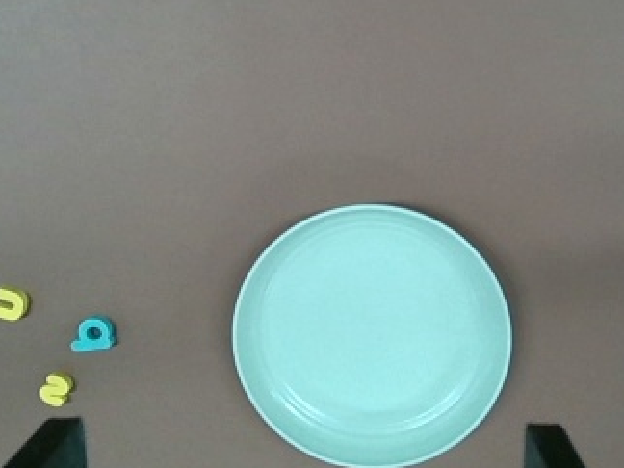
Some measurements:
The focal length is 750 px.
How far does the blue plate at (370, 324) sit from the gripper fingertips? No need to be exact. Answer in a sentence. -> From the end effector fingertips to the blue plate at (370, 324) it is 39 centimetres.
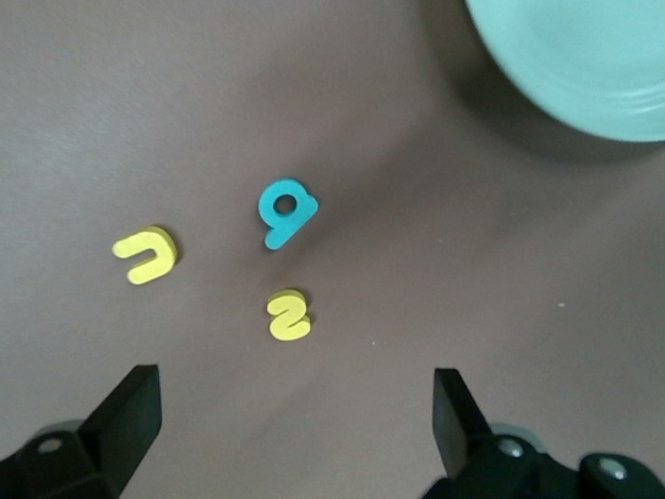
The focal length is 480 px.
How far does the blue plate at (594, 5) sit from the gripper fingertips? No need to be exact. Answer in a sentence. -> From the end effector fingertips to the blue plate it is 21 centimetres.
